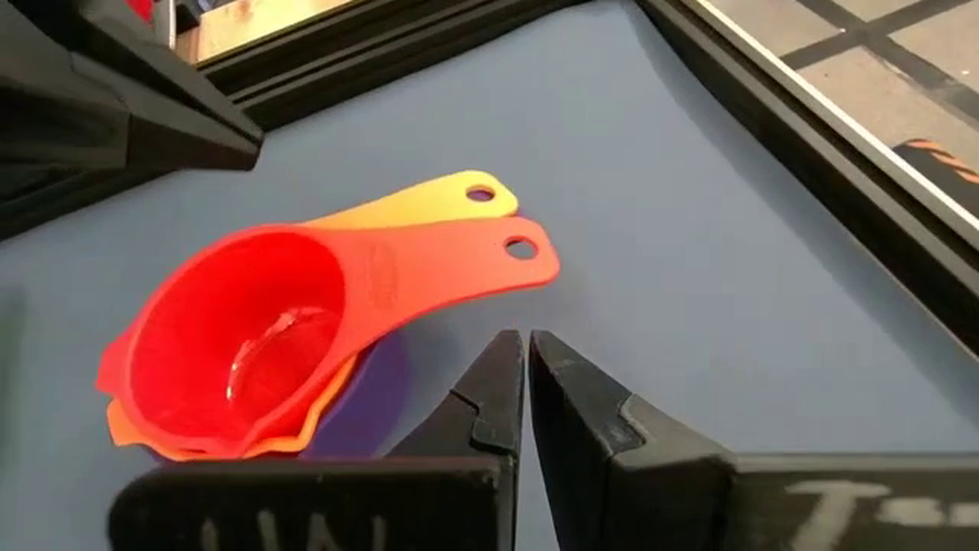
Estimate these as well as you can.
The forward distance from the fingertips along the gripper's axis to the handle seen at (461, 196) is 0.08 m.
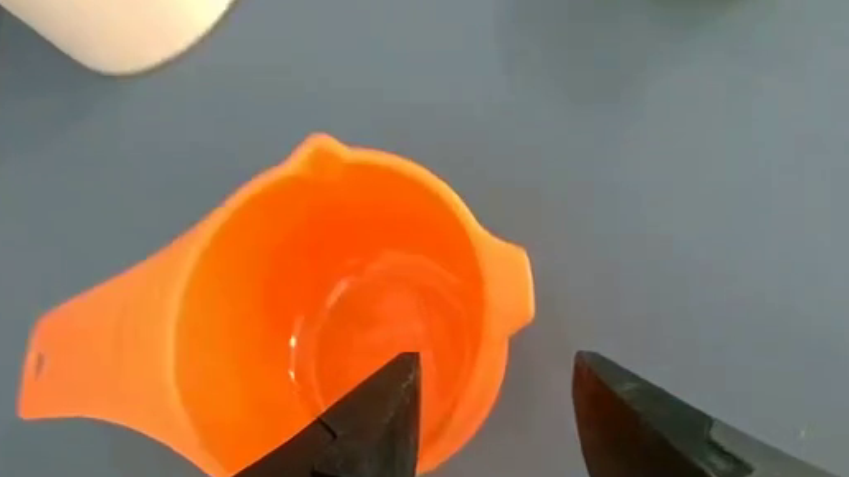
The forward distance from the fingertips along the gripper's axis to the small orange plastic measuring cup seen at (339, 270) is 0.05 m.
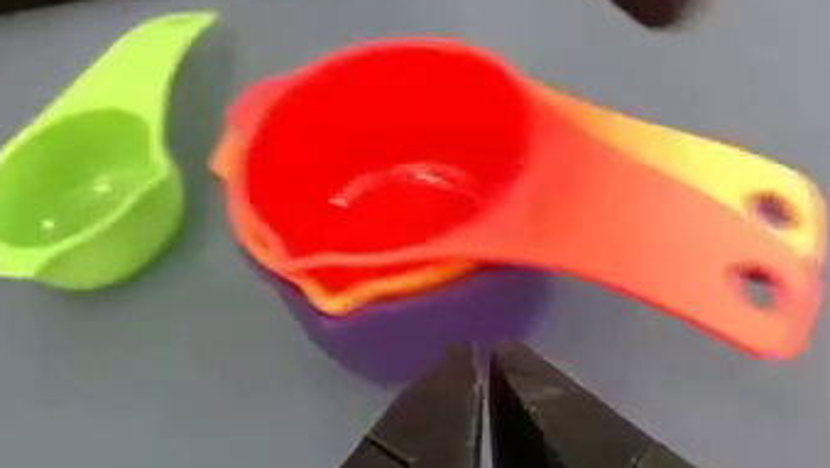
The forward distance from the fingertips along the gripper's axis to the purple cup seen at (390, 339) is 0.08 m.
